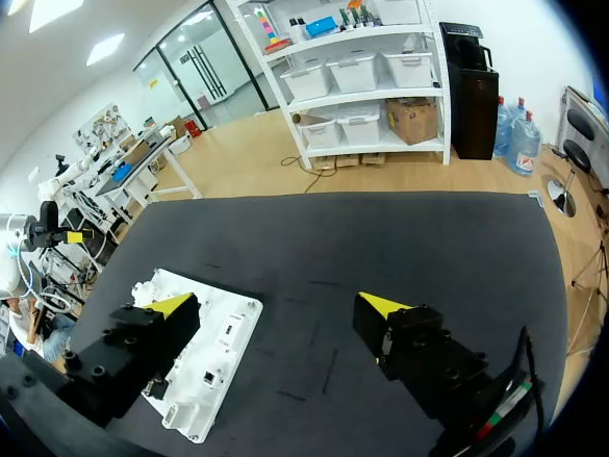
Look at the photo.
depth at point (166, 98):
2845 millimeters
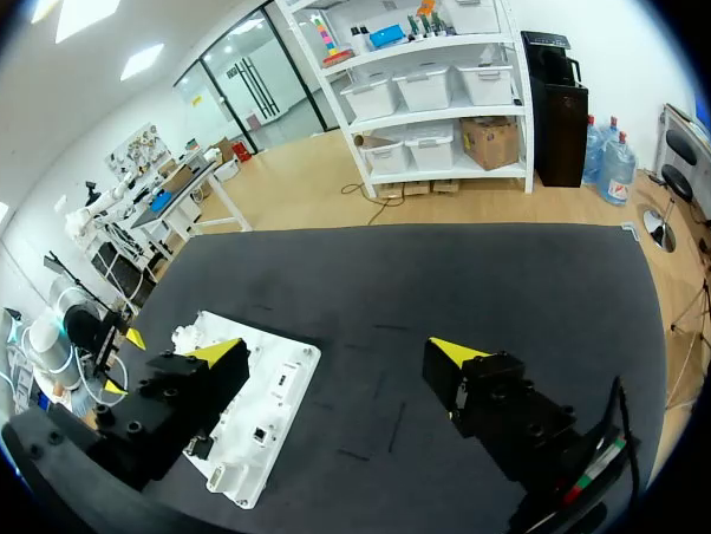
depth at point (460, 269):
305 millimeters
